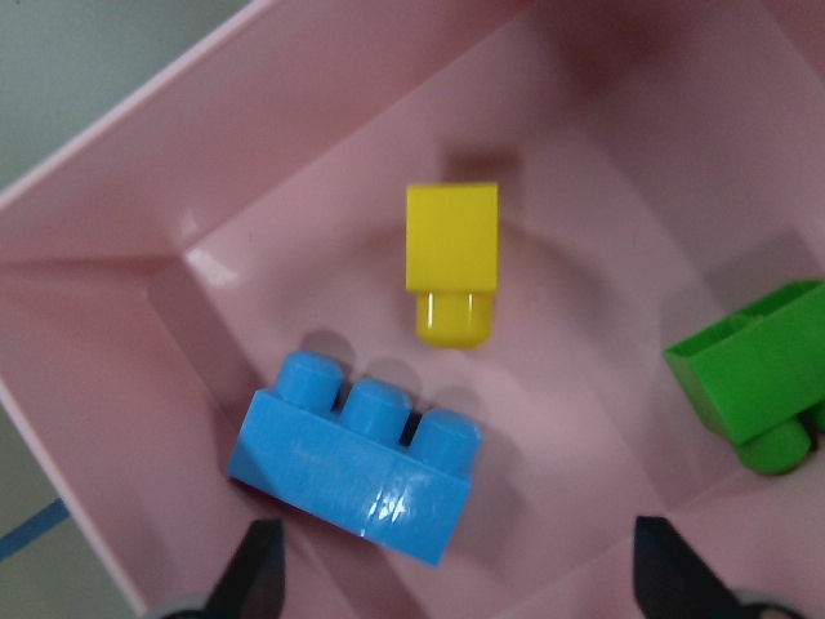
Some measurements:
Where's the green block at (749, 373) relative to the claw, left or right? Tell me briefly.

For alignment with the green block at (749, 373), the direction of travel is right.

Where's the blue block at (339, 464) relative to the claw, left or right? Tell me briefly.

For alignment with the blue block at (339, 464), the direction of travel is left.

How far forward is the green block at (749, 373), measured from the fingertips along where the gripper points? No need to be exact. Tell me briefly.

To be level with the green block at (749, 373), the gripper must still advance 3 in.

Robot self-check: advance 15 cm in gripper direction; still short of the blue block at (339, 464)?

no

